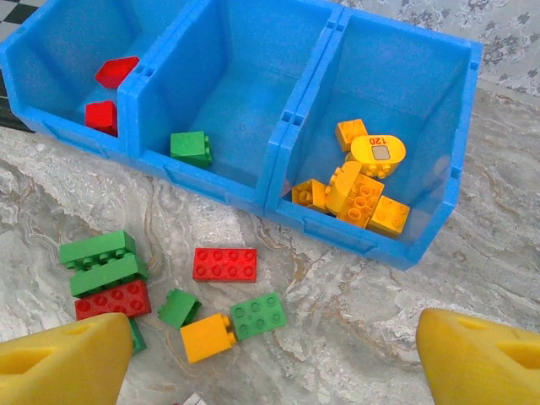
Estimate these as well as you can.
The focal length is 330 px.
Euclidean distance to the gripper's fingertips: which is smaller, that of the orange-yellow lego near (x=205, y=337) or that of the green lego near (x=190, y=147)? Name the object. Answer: orange-yellow lego
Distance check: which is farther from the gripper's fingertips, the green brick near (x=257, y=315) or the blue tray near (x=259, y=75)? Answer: blue tray
